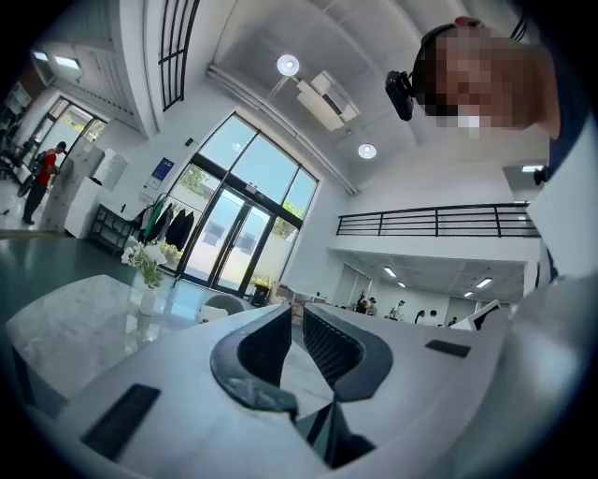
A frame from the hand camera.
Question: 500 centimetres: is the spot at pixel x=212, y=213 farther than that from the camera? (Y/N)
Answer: N

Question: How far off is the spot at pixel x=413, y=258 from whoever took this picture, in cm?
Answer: Roughly 321.4 centimetres

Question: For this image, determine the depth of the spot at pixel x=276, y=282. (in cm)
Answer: Roughly 354.0 centimetres

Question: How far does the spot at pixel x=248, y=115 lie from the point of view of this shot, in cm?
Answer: Roughly 307.6 centimetres

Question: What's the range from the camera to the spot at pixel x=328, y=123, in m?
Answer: Roughly 3.330 metres

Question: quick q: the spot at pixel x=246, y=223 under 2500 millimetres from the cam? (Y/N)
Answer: N

